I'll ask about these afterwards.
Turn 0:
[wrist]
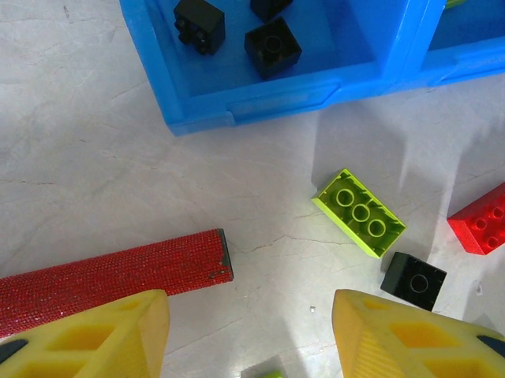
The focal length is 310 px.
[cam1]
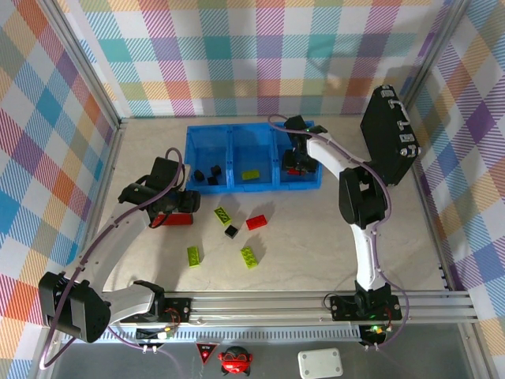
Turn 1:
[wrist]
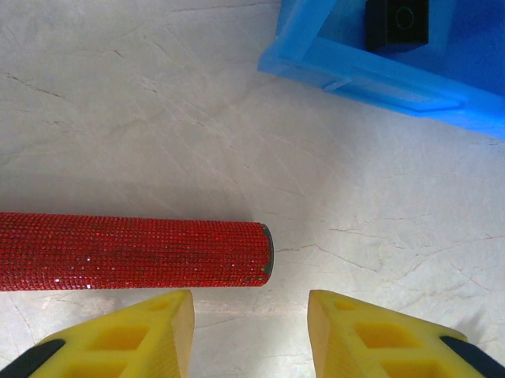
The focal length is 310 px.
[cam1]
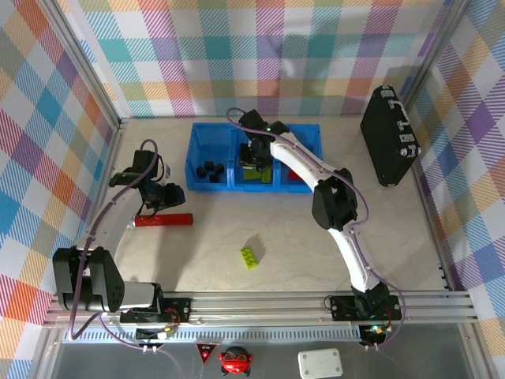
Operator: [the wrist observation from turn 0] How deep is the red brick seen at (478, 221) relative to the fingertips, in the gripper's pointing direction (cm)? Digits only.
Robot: 12.6
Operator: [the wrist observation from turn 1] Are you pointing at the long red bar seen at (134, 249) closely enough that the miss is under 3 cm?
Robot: no
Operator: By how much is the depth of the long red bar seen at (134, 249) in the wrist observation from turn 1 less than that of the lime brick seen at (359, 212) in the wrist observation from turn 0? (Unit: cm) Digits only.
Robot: 7.4
